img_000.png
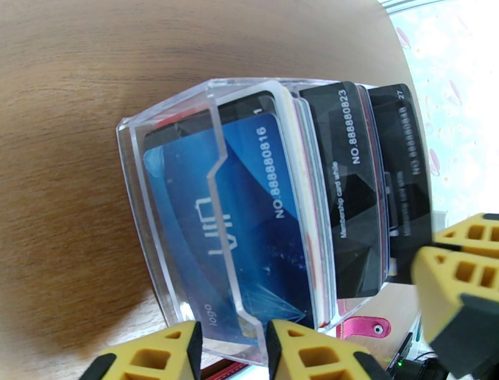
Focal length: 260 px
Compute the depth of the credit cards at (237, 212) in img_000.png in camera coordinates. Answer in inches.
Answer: I'd say 3.1 inches.
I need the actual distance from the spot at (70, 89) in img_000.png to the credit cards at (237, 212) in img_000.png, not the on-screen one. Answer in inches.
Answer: About 3.2 inches, straight-line.
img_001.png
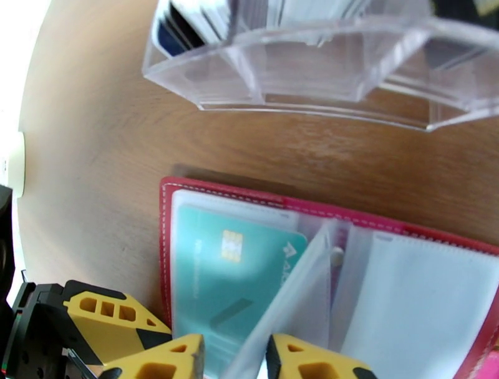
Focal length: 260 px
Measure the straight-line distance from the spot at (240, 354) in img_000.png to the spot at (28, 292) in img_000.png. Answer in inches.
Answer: My estimate is 3.5 inches.
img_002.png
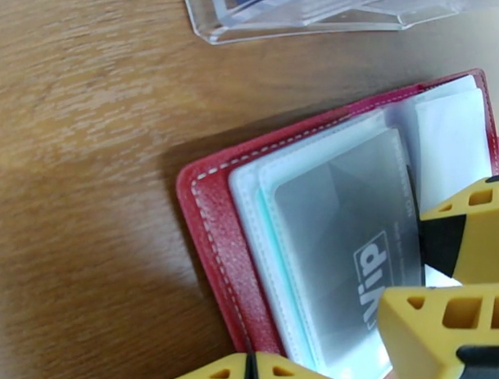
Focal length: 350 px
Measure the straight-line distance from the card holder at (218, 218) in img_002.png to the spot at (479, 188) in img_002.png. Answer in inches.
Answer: Estimated: 3.8 inches.
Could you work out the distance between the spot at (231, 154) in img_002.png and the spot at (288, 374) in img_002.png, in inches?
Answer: roughly 2.2 inches
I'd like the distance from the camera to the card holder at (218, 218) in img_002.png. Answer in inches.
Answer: 3.1 inches from the camera.
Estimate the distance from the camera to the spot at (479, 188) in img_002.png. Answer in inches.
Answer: Depth: 4.2 inches.
